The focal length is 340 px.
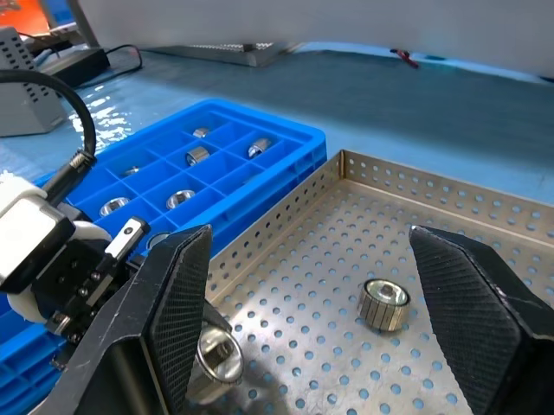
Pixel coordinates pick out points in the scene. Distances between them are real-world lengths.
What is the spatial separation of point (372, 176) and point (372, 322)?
0.164 metres

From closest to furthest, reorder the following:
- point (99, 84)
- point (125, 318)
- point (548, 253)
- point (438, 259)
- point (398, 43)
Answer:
point (125, 318)
point (438, 259)
point (548, 253)
point (398, 43)
point (99, 84)

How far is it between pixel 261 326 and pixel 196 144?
0.254m

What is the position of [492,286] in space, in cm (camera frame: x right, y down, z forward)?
(4.4, 1.6, 6.7)

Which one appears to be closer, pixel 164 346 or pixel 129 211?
pixel 164 346

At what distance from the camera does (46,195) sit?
0.139 metres

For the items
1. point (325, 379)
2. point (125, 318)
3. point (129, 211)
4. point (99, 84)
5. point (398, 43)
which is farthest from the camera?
point (99, 84)

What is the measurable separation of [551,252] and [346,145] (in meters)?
0.235

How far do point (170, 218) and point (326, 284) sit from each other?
0.500 ft

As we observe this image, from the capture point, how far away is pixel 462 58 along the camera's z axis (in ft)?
1.778

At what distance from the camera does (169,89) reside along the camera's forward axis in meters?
0.734

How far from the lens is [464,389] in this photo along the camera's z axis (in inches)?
2.95

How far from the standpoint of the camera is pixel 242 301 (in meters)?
0.274

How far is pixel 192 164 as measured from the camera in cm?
41.2

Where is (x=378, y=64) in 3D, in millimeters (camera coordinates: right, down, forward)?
(195, -261, 625)

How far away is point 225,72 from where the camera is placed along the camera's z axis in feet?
2.507

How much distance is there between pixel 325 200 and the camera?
353 millimetres

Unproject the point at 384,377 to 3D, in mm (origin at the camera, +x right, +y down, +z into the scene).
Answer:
(72, 110, 218)

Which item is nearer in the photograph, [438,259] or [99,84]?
[438,259]

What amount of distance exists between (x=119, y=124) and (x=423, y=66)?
0.550m

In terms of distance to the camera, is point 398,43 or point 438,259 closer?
point 438,259

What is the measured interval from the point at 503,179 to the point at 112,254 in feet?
1.168

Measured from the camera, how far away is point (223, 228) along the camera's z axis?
28.6 cm
